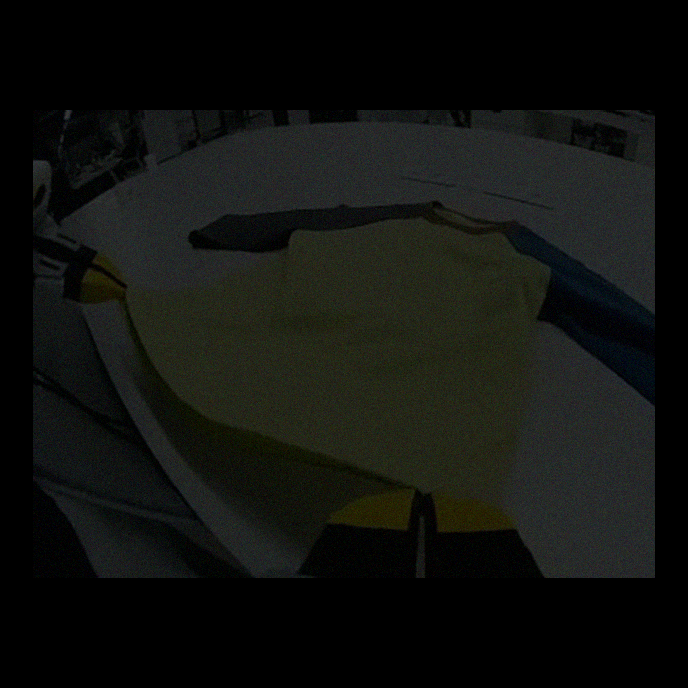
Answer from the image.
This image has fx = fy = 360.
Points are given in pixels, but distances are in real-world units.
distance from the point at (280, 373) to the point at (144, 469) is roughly 13.6 cm
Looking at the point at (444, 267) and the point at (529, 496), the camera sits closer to the point at (529, 496).
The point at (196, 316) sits 33.5 cm from the camera.
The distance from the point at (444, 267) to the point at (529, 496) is 24.5 cm.
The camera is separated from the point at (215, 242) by 49.2 cm.
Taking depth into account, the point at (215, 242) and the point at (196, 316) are 20.4 cm apart.
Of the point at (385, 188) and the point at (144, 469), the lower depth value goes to the point at (144, 469).
